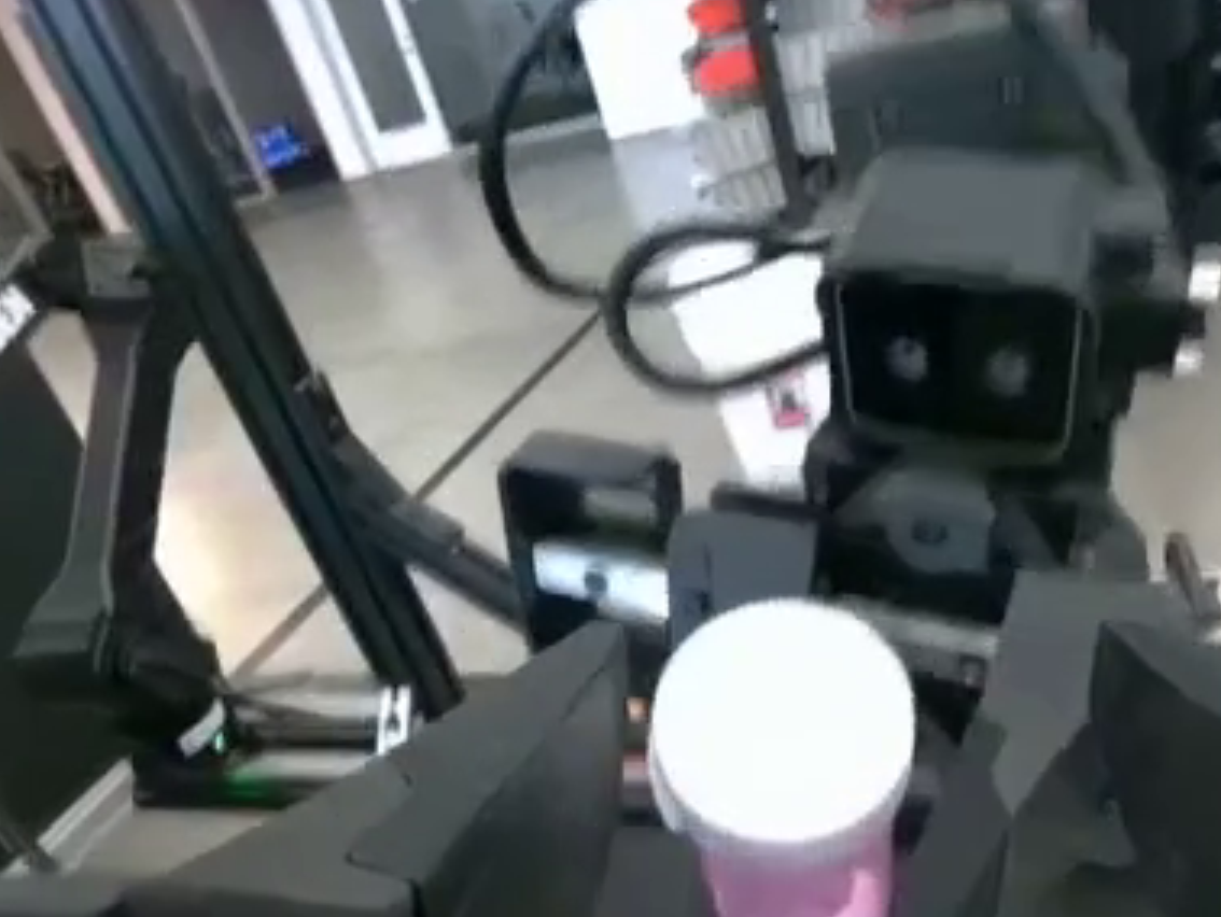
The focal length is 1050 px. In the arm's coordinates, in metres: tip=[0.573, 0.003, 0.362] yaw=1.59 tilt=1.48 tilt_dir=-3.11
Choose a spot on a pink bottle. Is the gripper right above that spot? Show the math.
Pink bottle: pixel (786, 708)
Where the gripper would land: (857, 661)
Error right in the picture ~ -0.007 m
Error up in the picture ~ -0.006 m
Picture right, in the arm's axes = (cos(yaw), sin(yaw)) = (cos(1.59), sin(1.59)) = (-0.019, 1.000)
Picture up, in the arm's axes = (-sin(yaw), cos(yaw)) = (-1.000, -0.019)
Move = error right * picture right + error up * picture up = -0.007 * (-0.019, 1.000) + (-0.006) * (-1.000, -0.019) = (0.006, -0.007) m
Goal = tip + move = (0.573, 0.003) + (0.006, -0.007) = (0.579, -0.004) m
Length of the move = sqrt(0.006**2 + (-0.007)**2) = 0.009 m
Lined up (within 0.02 m)? 0.009 < 0.02, so yes
